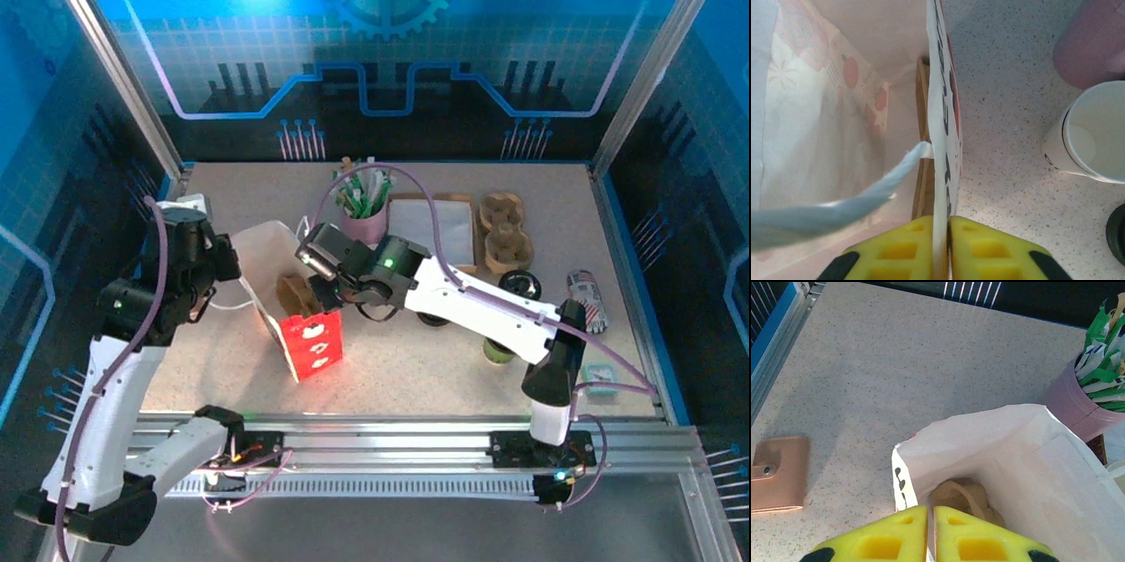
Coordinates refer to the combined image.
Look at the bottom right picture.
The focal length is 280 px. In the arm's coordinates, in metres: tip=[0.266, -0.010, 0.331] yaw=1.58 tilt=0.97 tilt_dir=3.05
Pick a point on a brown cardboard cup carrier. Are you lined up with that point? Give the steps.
Brown cardboard cup carrier: at (962, 497)
Spot straight below the gripper: (898, 553)
Offset right in the picture ≈ 0.074 m
Offset up in the picture ≈ 0.060 m
Picture right, in the arm's axes = (cos(yaw), sin(yaw)) = (cos(1.58), sin(1.58)) = (-0.009, 1.000)
Picture up, in the arm's axes = (-sin(yaw), cos(yaw)) = (-1.000, -0.009)
Move = offset right * picture right + offset up * picture up = 0.074 * (-0.009, 1.000) + 0.060 * (-1.000, -0.009) = (-0.061, 0.073) m
New position = tip + move = (0.266, -0.010) + (-0.061, 0.073) = (0.205, 0.063) m
Length of the move = sqrt((-0.061)^2 + 0.073^2) = 0.095 m
Lined up (within 0.02 m)? 0.095 >= 0.02, so no
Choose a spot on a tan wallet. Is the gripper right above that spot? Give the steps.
Tan wallet: at (777, 473)
Spot straight below the gripper: (898, 553)
Offset right in the picture ≈ -0.177 m
Offset up in the picture ≈ 0.100 m
Picture right, in the arm's axes = (cos(yaw), sin(yaw)) = (cos(1.58), sin(1.58)) = (-0.009, 1.000)
Picture up, in the arm's axes = (-sin(yaw), cos(yaw)) = (-1.000, -0.009)
Move = offset right * picture right + offset up * picture up = -0.177 * (-0.009, 1.000) + 0.100 * (-1.000, -0.009) = (-0.098, -0.178) m
New position = tip + move = (0.266, -0.010) + (-0.098, -0.178) = (0.168, -0.188) m
Length of the move = sqrt((-0.098)^2 + (-0.178)^2) = 0.203 m
Lined up (within 0.02 m)? 0.203 >= 0.02, so no
